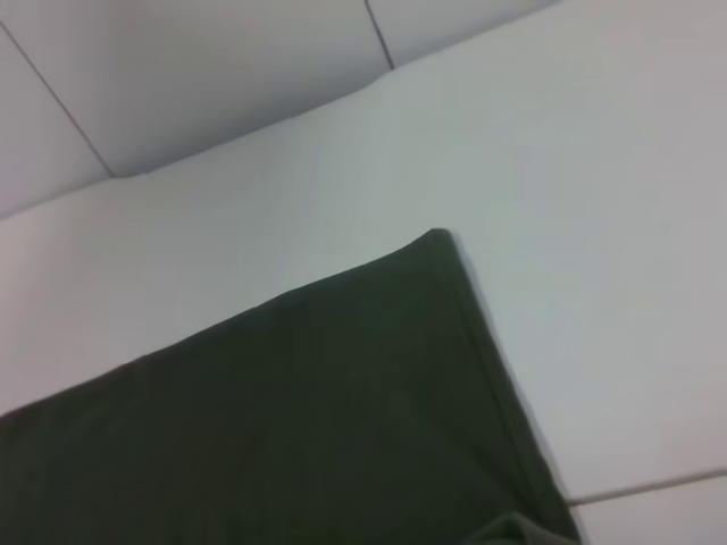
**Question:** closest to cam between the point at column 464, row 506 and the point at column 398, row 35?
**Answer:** Depth-wise, of the point at column 464, row 506 and the point at column 398, row 35, the nearer is the point at column 464, row 506.

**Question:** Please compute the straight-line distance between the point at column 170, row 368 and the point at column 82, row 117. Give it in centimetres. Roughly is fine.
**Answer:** The distance separating the point at column 170, row 368 and the point at column 82, row 117 is roughly 45 cm.

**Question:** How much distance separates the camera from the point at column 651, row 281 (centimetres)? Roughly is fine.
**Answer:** The point at column 651, row 281 is at a depth of 42 cm.

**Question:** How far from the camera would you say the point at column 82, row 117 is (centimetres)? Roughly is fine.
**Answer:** The range from the camera to the point at column 82, row 117 is 84 cm.

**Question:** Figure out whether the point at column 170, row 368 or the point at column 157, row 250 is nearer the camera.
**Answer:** Of the point at column 157, row 250 and the point at column 170, row 368, the one in front from the camera's view is the point at column 170, row 368.

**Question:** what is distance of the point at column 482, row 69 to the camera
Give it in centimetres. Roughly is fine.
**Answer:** From where the picture was taken, the point at column 482, row 69 is about 73 cm away.

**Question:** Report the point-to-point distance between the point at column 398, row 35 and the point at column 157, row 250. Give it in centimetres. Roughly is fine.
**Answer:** In the real scene, the point at column 398, row 35 and the point at column 157, row 250 are separated by 37 cm, point to point.

